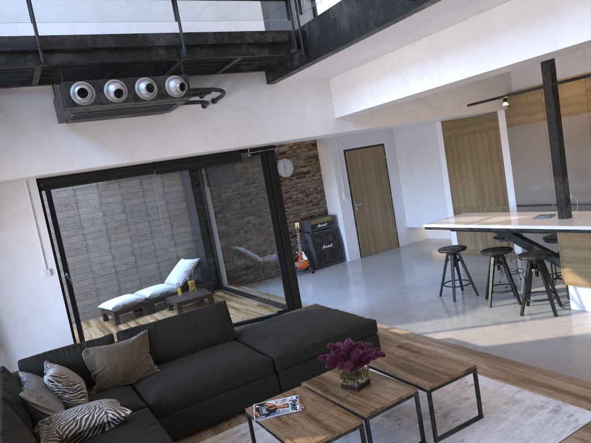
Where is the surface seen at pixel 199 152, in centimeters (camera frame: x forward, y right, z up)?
(512, -96, 77)

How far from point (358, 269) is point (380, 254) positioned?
1.17m

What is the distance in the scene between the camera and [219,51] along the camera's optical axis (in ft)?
14.7

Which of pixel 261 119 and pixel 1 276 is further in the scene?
pixel 261 119

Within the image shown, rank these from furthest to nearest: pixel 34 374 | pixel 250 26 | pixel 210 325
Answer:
pixel 250 26 → pixel 210 325 → pixel 34 374

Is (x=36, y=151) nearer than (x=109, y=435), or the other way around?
(x=109, y=435)

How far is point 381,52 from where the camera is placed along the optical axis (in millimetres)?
4858

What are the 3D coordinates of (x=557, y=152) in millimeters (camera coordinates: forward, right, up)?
(5396, 2766, 810)

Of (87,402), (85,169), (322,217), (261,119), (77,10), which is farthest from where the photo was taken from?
(322,217)

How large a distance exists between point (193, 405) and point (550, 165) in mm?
5810

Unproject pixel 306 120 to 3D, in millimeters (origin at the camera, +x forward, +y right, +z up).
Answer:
(5719, 119, 1214)

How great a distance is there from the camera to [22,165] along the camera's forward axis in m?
4.34

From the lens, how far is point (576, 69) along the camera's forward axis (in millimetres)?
6593

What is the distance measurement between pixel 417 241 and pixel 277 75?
21.0 feet

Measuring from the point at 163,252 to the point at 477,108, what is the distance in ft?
15.2

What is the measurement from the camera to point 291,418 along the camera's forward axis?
2878 mm

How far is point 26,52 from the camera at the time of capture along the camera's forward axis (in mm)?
3746

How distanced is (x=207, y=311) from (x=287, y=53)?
249 centimetres

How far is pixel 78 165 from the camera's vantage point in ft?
15.0

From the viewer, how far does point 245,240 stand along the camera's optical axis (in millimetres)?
6117

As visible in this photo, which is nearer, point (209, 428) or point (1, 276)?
point (209, 428)

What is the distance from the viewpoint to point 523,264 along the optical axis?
7.44m

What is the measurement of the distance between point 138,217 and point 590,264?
476 centimetres
